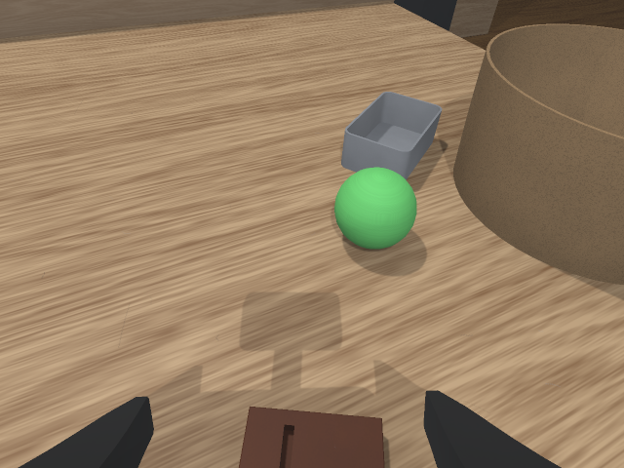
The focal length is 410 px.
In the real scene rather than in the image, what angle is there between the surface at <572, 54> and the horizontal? 88 deg
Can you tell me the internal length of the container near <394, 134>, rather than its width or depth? 9.2 cm
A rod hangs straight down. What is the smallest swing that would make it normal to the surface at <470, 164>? 86 deg
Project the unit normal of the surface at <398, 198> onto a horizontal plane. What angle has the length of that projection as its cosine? 51 deg
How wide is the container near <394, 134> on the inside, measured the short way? 5.7 cm
